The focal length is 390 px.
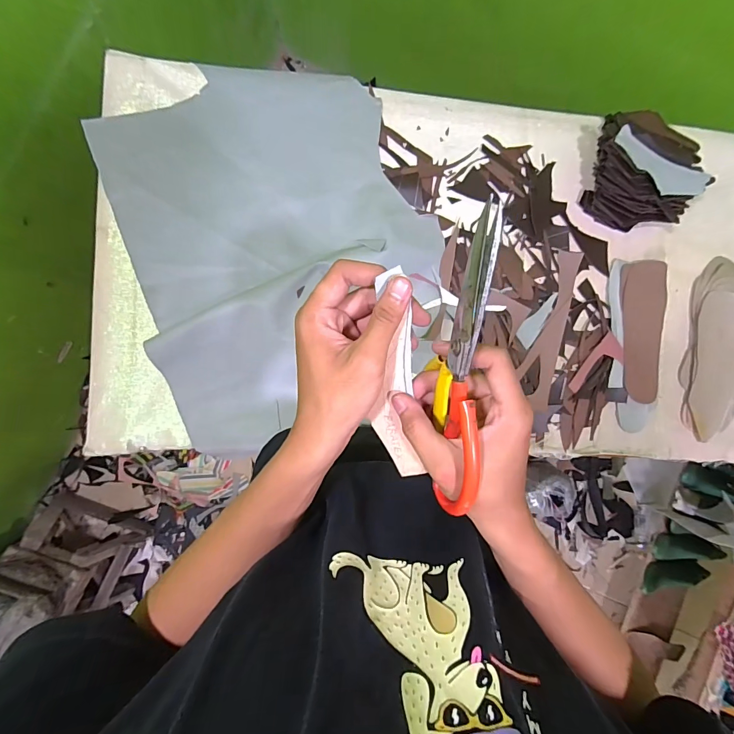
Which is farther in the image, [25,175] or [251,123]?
[25,175]

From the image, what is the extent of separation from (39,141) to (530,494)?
1436mm

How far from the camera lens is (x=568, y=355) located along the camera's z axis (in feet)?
2.159

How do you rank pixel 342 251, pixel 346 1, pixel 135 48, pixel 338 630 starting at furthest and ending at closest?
pixel 346 1
pixel 135 48
pixel 342 251
pixel 338 630

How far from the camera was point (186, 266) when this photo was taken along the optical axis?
2.040ft

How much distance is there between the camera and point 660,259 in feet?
2.198

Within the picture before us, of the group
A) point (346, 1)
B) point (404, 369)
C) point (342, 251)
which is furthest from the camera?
point (346, 1)

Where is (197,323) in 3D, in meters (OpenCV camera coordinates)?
(-0.243, -0.062, 0.585)

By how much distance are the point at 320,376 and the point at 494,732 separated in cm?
20.8

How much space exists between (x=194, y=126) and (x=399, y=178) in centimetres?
32.0

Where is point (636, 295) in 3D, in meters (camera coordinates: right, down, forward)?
(0.473, -0.125, 0.652)

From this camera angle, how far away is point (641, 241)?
0.664 m

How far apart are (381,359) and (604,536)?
4.923 ft

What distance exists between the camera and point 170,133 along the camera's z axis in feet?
2.006

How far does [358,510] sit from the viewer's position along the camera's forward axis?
1.106 ft

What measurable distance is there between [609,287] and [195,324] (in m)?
0.684

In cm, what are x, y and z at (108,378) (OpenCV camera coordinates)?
(-38.3, 1.8, 61.1)

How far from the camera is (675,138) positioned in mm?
660

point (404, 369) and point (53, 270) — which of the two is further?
point (53, 270)

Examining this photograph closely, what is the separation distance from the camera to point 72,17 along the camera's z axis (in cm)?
68.7

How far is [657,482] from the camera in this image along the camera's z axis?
1319mm

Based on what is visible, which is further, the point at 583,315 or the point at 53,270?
the point at 53,270

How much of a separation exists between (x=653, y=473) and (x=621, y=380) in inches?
38.08
